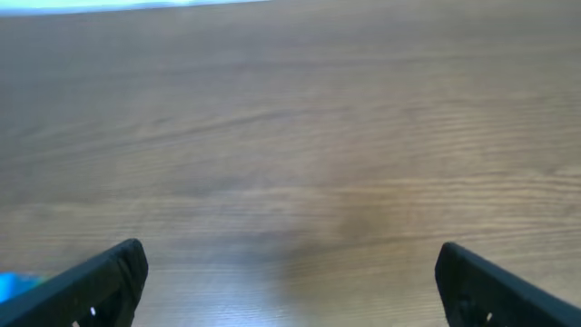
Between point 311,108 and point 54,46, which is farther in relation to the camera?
point 54,46

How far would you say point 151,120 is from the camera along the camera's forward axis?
1.438 ft

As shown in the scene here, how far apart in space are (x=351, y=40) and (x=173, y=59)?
0.987ft

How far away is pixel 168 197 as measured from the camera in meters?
0.382

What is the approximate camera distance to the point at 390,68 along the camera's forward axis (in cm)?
47.7

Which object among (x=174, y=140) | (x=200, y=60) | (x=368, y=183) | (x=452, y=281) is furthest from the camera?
(x=200, y=60)

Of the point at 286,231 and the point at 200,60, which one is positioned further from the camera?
the point at 200,60

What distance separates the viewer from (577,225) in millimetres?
360

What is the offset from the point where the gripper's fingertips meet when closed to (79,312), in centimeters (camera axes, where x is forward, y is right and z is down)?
(-3.0, -5.0, 0.4)

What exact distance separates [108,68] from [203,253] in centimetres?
35.6

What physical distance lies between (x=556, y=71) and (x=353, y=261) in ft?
1.491

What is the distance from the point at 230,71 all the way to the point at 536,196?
465 mm

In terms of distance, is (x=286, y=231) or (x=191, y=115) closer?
(x=286, y=231)

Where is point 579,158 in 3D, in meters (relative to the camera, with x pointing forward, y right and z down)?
(0.401, 0.394, -0.011)

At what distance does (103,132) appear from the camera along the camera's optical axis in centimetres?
43.0

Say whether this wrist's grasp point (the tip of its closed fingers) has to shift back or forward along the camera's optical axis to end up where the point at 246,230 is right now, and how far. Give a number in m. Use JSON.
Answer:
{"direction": "forward", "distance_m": 0.261}

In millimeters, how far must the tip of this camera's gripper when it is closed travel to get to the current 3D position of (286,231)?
264

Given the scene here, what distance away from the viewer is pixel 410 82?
462 millimetres

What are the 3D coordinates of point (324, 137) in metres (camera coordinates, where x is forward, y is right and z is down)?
(0.419, 0.050, -0.041)

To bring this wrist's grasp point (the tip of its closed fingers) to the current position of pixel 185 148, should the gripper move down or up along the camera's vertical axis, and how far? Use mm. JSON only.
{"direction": "up", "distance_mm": 56}

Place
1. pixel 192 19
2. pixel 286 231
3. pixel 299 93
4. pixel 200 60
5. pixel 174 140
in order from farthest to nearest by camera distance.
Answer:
pixel 192 19
pixel 200 60
pixel 299 93
pixel 174 140
pixel 286 231

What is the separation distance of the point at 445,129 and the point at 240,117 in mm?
296

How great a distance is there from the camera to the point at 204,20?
0.534 metres

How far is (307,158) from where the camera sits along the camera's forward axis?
1.326 ft

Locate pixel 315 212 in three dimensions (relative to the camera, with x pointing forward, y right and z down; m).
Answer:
(0.369, 0.033, 0.056)

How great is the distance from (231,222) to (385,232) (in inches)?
7.33

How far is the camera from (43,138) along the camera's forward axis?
0.426 metres
